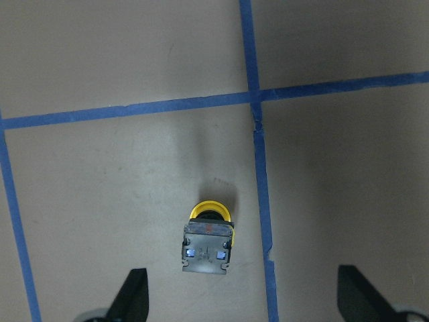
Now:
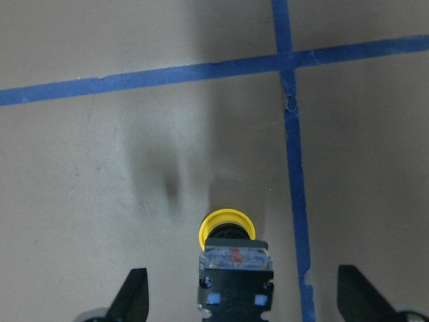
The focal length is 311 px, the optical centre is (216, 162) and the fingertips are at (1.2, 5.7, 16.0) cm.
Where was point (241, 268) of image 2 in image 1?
[209, 234]
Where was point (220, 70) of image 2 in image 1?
[208, 102]
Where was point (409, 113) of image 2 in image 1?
[347, 135]
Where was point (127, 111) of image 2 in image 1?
[141, 129]
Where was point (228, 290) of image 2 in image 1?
[200, 247]
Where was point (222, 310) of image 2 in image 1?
[195, 260]
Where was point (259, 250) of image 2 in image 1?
[225, 226]
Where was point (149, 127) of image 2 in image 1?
[157, 140]
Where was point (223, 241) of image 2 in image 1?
[202, 220]
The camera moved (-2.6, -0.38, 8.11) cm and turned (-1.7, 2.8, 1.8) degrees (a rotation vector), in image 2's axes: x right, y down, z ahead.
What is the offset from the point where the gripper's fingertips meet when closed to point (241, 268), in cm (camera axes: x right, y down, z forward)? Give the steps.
Match in image 1: (209, 234)
Lens distortion: small
Without the rotation = (209, 234) rotated by (1.7, -2.8, -1.8) degrees = (196, 225)
Disparity in x = 196 - 241 = -45 px
Pixels from centre = 196 - 216 = -20 px
Depth = (focal length · move right - pixels from centre · move ahead) / disparity = (311 · (-2.6) - (-20) · 8.11) / (-45) = (-808.6 - (-162.2)) / (-45) = -646.4 / (-45) = 14.4 cm
Right of the camera = (x - centre x) · depth / focal length = (241 - 216) · 14.4 / 311 = 1.2 cm
Down from the camera = (y - centre y) · depth / focal length = (268 - 162) · 14.4 / 311 = 4.9 cm
Offset = (right, down, depth) - fingertips = (1.2, 4.9, 14.4) - (1.2, 5.7, 16.0) = (0.0, -0.8, -1.6) cm
Would the fingertips close on that exact spot? maybe
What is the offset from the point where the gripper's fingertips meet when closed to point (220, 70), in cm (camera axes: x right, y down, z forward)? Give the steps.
Match in image 1: (208, 102)
Lens distortion: small
Without the rotation = (208, 102) rotated by (1.7, -2.8, -1.8) degrees = (191, 93)
Disparity in x = 191 - 220 = -29 px
Pixels from centre = 191 - 216 = -25 px
Depth = (focal length · move right - pixels from centre · move ahead) / disparity = (311 · (-2.6) - (-25) · 8.11) / (-29) = (-808.6 - (-202.75)) / (-29) = -605.85 / (-29) = 20.9 cm
Right of the camera = (x - centre x) · depth / focal length = (220 - 216) · 20.9 / 311 = 0.3 cm
Down from the camera = (y - centre y) · depth / focal length = (70 - 162) · 20.9 / 311 = -6.2 cm
Offset = (right, down, depth) - fingertips = (0.3, -6.2, 20.9) - (1.2, 5.7, 16.0) = (-0.9, -11.9, 4.9) cm
Would the fingertips close on that exact spot? no
